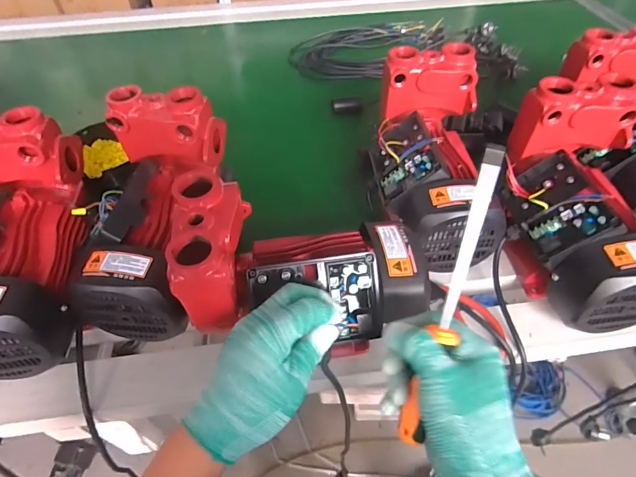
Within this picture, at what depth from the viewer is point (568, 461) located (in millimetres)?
1052

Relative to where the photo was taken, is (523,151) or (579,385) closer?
(523,151)

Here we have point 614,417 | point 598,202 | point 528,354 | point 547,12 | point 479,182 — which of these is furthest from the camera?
point 547,12

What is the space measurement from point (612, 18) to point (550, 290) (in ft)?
3.42

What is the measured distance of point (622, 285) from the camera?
0.39m

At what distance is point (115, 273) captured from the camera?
39.1 cm

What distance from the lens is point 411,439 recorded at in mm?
323

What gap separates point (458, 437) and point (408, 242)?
197mm

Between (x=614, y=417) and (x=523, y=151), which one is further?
(x=614, y=417)

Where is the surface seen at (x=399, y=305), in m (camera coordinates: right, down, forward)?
(0.083, 0.068, 0.396)

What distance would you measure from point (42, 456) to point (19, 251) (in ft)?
3.25

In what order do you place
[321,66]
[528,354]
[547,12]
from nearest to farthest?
[528,354] → [321,66] → [547,12]

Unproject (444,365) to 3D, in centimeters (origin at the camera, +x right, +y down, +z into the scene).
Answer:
(9.3, 9.3, 28.7)

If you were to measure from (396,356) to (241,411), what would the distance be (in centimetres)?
12.7

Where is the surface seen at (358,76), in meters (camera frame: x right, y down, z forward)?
(0.090, -0.358, 0.864)

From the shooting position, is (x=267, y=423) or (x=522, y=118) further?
(x=522, y=118)

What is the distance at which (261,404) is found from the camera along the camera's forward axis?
290mm

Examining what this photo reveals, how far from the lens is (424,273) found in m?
0.40

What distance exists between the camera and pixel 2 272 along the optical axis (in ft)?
1.34

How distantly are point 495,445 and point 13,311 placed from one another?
440 millimetres

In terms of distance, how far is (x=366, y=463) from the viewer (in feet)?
3.27

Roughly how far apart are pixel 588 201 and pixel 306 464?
95.6cm

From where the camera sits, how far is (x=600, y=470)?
102.7 cm
